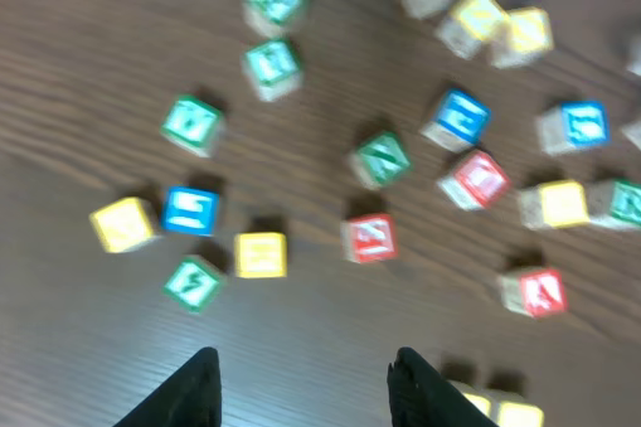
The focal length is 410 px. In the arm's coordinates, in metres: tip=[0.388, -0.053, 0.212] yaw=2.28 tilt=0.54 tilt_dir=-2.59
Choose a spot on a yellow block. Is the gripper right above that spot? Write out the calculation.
Yellow block: at (561, 194)
Going straight down, the gripper lands at: (274, 291)
Gap right in the picture ≈ 0.209 m
Gap up in the picture ≈ 0.073 m
Picture right, in the arm's axes = (cos(yaw), sin(yaw)) = (cos(2.28), sin(2.28)) = (-0.651, 0.759)
Picture up, in the arm's axes = (-sin(yaw), cos(yaw)) = (-0.759, -0.651)
Move = gap right * picture right + gap up * picture up = 0.209 * (-0.651, 0.759) + 0.073 * (-0.759, -0.651) = (-0.191, 0.111) m
Goal = tip + move = (0.388, -0.053) + (-0.191, 0.111) = (0.197, 0.058) m
Length of the move = sqrt((-0.191)^2 + 0.111^2) = 0.221 m
Lined up (within 0.02 m)? 0.221 >= 0.02, so no
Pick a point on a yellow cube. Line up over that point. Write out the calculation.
Yellow cube: at (258, 246)
Going straight down, the gripper lands at: (274, 291)
Gap right in the picture ≈ -0.012 m
Gap up in the picture ≈ 0.034 m
Picture right, in the arm's axes = (cos(yaw), sin(yaw)) = (cos(2.28), sin(2.28)) = (-0.651, 0.759)
Picture up, in the arm's axes = (-sin(yaw), cos(yaw)) = (-0.759, -0.651)
Move = gap right * picture right + gap up * picture up = -0.012 * (-0.651, 0.759) + 0.034 * (-0.759, -0.651) = (-0.018, -0.031) m
Goal = tip + move = (0.388, -0.053) + (-0.018, -0.031) = (0.370, -0.084) m
Length of the move = sqrt((-0.018)^2 + (-0.031)^2) = 0.036 m
Lined up to begin with (within 0.02 m)? 0.036 >= 0.02, so no
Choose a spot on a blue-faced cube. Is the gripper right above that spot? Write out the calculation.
Blue-faced cube: at (192, 203)
Going straight down, the gripper lands at: (274, 291)
Gap right in the picture ≈ -0.058 m
Gap up in the picture ≈ 0.063 m
Picture right, in the arm's axes = (cos(yaw), sin(yaw)) = (cos(2.28), sin(2.28)) = (-0.651, 0.759)
Picture up, in the arm's axes = (-sin(yaw), cos(yaw)) = (-0.759, -0.651)
Move = gap right * picture right + gap up * picture up = -0.058 * (-0.651, 0.759) + 0.063 * (-0.759, -0.651) = (-0.010, -0.085) m
Goal = tip + move = (0.388, -0.053) + (-0.010, -0.085) = (0.378, -0.138) m
Length of the move = sqrt((-0.010)^2 + (-0.085)^2) = 0.086 m
Lined up (within 0.02 m)? 0.086 >= 0.02, so no
